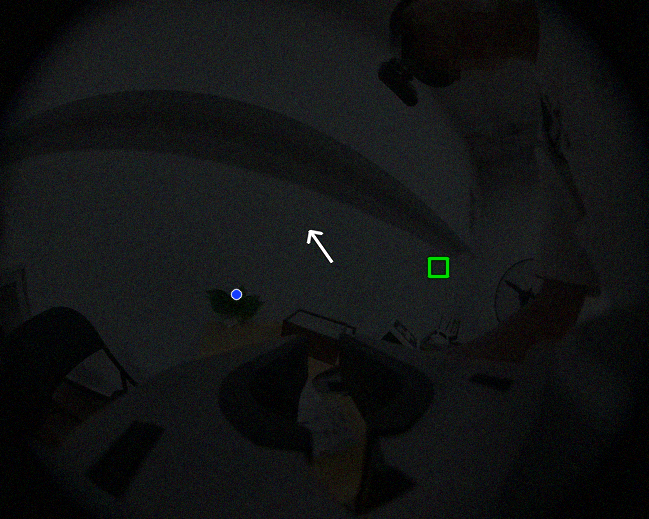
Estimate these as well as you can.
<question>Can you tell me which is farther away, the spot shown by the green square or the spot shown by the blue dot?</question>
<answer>The spot shown by the green square</answer>
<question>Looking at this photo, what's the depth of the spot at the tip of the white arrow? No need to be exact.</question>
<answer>66 cm</answer>
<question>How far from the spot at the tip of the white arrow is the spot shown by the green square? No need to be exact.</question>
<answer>144 cm</answer>
